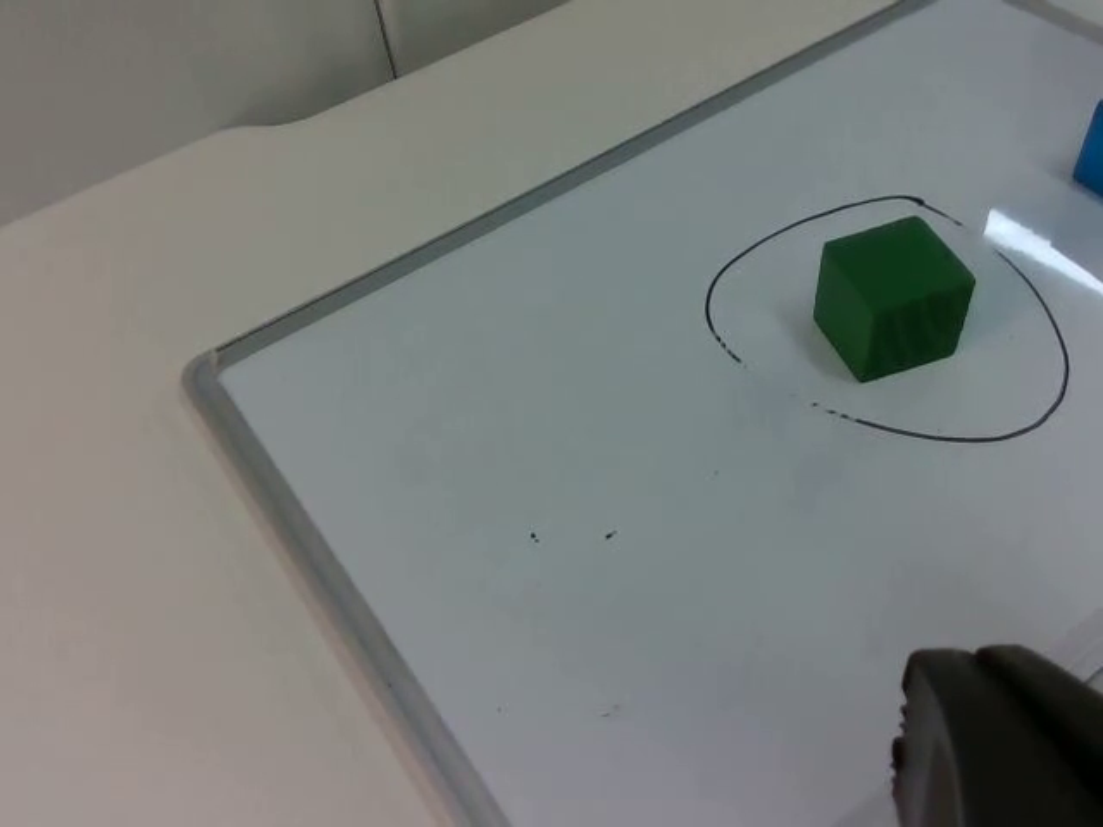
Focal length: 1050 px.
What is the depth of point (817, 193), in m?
0.595
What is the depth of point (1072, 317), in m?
0.512
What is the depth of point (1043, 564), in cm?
42.7
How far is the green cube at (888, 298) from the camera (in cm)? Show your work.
Actual span: about 7.4 cm
Edges: (816, 322), (970, 272)
Apparent span = sqrt((970 - 816)^2 + (322 - 272)^2) = 162 px
Depth = focal length * actual span / apparent span = 1050 * 7.4 / 162 = 48.0 cm
